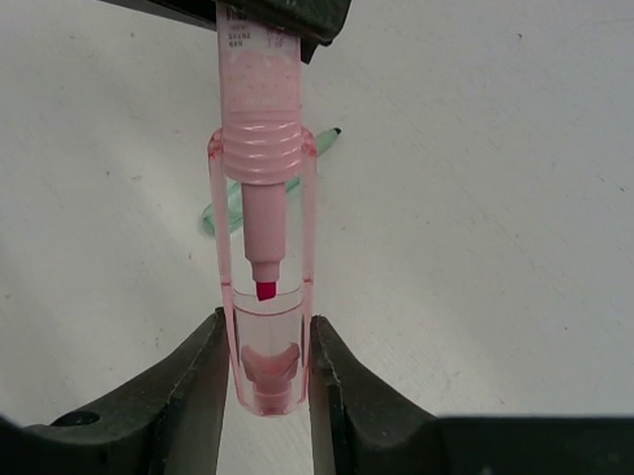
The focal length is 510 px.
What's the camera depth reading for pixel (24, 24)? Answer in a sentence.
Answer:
Pixel (24, 24) appears at a camera distance of 0.376 m.
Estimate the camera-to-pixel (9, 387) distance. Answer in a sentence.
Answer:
From the lens, pixel (9, 387) is about 0.264 m away.
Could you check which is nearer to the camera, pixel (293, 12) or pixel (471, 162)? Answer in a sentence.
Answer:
Measured from the camera, the closer of pixel (293, 12) and pixel (471, 162) is pixel (293, 12).
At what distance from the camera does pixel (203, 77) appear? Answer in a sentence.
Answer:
Pixel (203, 77) appears at a camera distance of 0.376 m.
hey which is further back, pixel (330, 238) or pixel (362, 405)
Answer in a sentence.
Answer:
Of pixel (330, 238) and pixel (362, 405), the more remote from the camera is pixel (330, 238).
